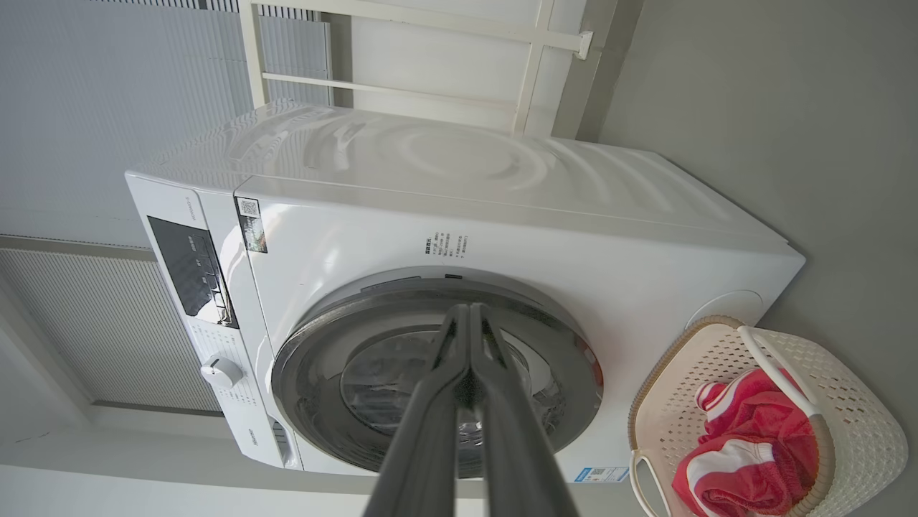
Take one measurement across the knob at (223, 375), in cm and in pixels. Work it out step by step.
Real size ≈ 5.4 cm
Opposite edges: (207, 359), (233, 385)
Apparent size = √((233 − 207)² + (385 − 359)²) = 37 px
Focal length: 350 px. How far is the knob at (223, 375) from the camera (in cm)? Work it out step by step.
Distance = focal length × real size ÷ apparent size = 350 × 5.4 ÷ 37 = 51.1 cm
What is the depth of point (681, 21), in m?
0.746
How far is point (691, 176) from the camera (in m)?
0.690
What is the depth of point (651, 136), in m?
0.834
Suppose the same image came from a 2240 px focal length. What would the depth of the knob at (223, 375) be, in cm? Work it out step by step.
Distance = focal length × real size ÷ apparent size = 2240 × 5.4 ÷ 37 = 326.9 cm
